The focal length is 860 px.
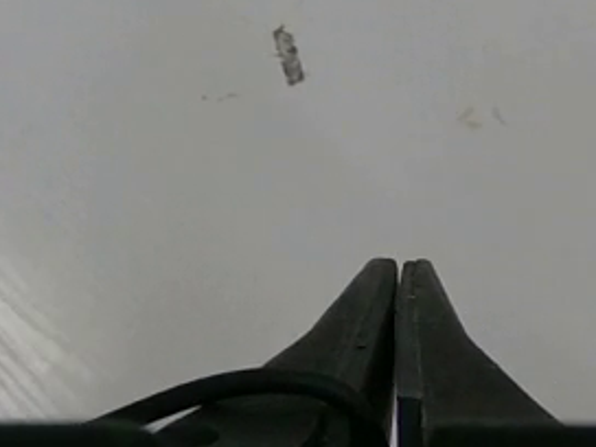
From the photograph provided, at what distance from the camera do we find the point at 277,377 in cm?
9.3

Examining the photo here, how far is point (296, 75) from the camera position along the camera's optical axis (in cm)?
42.2

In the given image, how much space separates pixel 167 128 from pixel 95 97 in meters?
0.034

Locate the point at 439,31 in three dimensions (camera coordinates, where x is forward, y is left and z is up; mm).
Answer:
(449, -75, 102)

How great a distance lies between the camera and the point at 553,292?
0.423 metres

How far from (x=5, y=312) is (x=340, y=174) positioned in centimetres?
15.5

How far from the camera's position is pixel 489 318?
1.350ft

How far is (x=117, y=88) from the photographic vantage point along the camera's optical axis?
399mm

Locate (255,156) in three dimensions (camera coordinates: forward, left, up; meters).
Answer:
(0.405, 0.019, 0.031)

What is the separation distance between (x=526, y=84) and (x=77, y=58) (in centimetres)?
22.8

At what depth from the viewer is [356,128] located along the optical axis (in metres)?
0.422

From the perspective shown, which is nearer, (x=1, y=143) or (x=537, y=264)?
(x=1, y=143)

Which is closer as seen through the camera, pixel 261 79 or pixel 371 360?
pixel 371 360

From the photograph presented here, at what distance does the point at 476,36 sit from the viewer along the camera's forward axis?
454 mm

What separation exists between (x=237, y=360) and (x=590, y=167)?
0.704ft

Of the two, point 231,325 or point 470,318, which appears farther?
point 470,318

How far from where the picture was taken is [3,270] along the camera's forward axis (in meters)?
0.367
